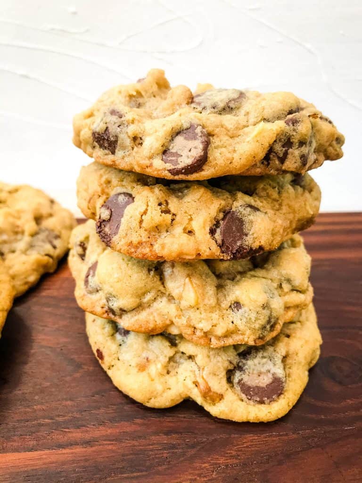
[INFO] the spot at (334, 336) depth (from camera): 25 centimetres.
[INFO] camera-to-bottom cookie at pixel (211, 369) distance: 22 centimetres.
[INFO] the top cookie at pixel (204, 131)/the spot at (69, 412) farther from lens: The spot at (69, 412).
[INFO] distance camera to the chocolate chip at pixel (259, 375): 22 centimetres.
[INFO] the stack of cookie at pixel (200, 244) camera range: 19 centimetres.
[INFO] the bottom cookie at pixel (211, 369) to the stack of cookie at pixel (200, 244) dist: 5 centimetres.
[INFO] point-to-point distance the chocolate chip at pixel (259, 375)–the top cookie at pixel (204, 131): 8 centimetres.
